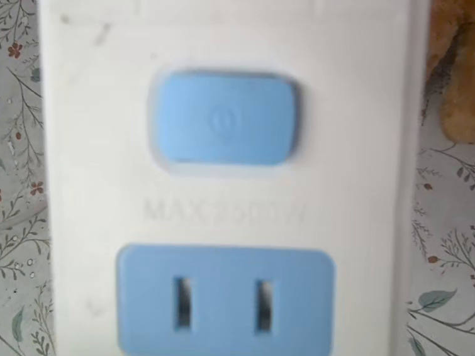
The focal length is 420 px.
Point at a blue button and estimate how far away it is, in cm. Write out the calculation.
Pixel: (224, 116)
Endpoints: (154, 115), (296, 121)
Span in the image = √((296 - 154)² + (121 - 115)²) = 142 px
Physical span ≈ 1.9 cm
Depth = focal length · physical span / span in the image = 420 · 1.9 / 142 = 5.6 cm
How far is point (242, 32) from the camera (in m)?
0.06
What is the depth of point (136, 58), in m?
0.06
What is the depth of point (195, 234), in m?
0.06
